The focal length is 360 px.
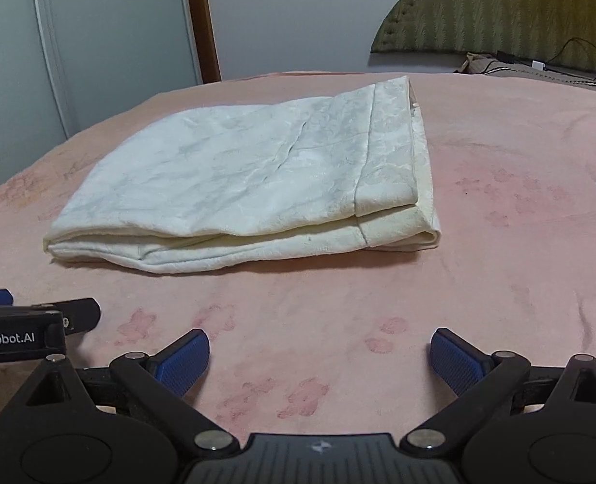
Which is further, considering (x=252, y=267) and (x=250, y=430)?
(x=252, y=267)

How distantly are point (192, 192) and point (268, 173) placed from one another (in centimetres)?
5.7

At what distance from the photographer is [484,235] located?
209mm

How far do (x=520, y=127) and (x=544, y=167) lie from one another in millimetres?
125

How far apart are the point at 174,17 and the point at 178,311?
1580 millimetres

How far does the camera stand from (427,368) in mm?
142

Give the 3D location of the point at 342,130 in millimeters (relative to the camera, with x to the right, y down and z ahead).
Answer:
(35, -89, 278)

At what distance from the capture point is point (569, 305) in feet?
0.491

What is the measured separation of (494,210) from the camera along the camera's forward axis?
23.0 cm

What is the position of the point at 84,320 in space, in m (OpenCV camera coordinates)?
(-0.110, 0.039, 0.159)

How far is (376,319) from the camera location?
6.66 inches

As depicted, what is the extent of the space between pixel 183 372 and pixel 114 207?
154 mm

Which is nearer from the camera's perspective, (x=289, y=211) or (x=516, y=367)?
(x=516, y=367)

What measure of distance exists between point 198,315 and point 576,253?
23.2cm

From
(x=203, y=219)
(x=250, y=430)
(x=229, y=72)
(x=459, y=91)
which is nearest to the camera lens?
(x=250, y=430)

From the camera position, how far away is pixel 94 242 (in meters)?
0.223

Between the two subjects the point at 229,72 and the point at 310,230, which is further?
the point at 229,72

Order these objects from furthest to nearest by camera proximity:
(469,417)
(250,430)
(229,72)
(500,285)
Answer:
1. (229,72)
2. (500,285)
3. (250,430)
4. (469,417)

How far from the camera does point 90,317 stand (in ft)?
0.536

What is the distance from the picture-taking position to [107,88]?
104.2 centimetres

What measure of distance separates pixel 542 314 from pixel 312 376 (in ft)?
0.391

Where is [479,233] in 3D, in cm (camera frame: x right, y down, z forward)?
(11.6, -0.6, 21.2)

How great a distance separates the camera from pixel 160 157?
312mm
